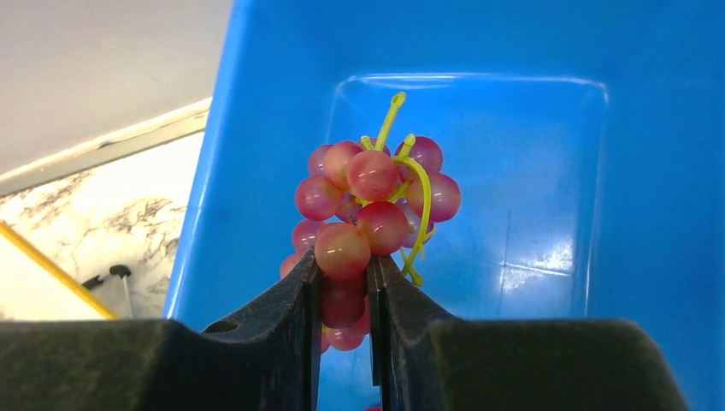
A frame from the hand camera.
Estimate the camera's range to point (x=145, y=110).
about 43.4 cm
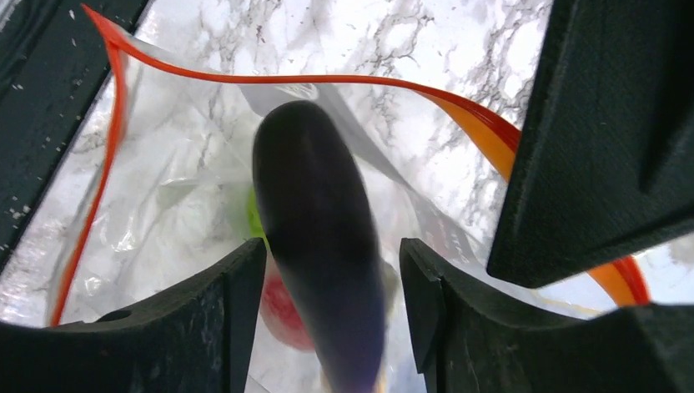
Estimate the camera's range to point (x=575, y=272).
about 7.7 cm
